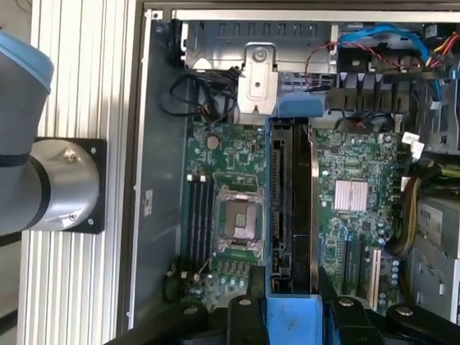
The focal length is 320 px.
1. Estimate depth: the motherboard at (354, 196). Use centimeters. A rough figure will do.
46 cm
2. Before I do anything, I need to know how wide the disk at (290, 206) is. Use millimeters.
14 mm
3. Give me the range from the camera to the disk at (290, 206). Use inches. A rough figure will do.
4 in
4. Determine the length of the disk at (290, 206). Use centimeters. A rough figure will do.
6 cm
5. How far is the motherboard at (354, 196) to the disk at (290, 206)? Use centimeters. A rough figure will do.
37 cm
